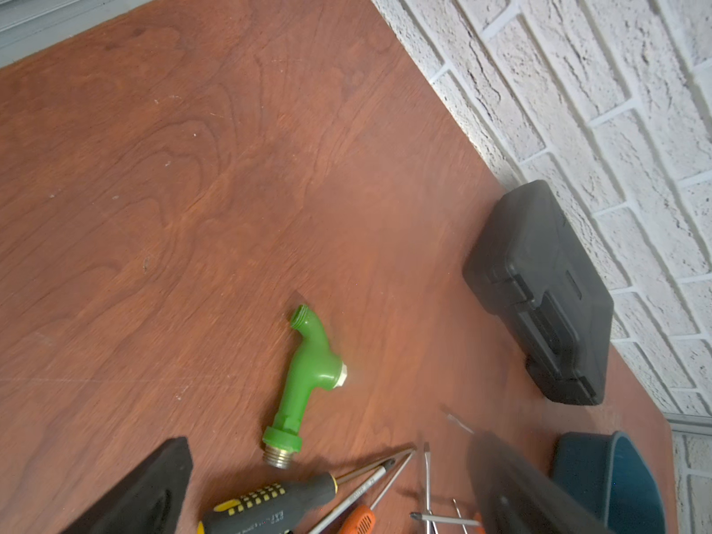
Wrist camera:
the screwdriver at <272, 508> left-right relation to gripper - Left.
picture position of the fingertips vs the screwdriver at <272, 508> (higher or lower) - Higher.
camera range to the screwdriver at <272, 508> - 7.6 inches.
